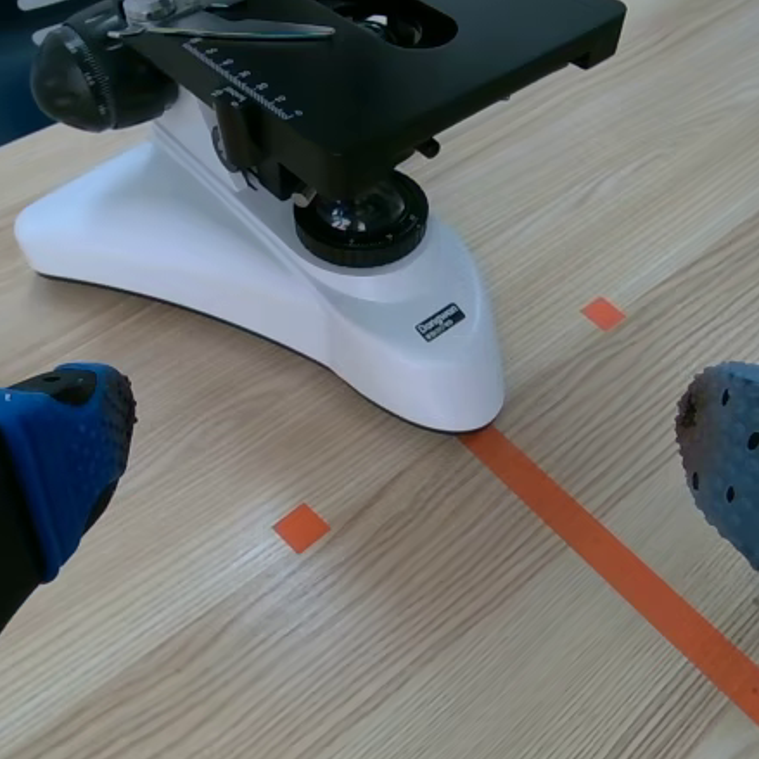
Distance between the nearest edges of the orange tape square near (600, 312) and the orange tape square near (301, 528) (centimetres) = 20 cm
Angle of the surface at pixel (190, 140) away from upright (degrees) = 1°
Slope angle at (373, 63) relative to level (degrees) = 0°
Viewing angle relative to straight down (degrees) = 37°
